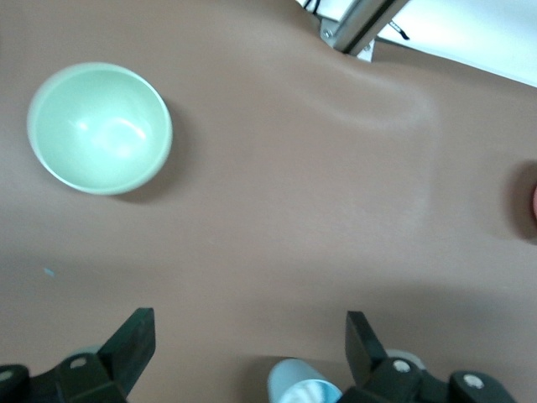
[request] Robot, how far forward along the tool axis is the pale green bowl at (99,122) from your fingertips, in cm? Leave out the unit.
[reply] 22
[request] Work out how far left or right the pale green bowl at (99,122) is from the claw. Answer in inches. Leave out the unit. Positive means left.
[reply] 7
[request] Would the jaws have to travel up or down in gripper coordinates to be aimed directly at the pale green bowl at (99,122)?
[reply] up
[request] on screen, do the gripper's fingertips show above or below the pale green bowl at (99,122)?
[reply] below
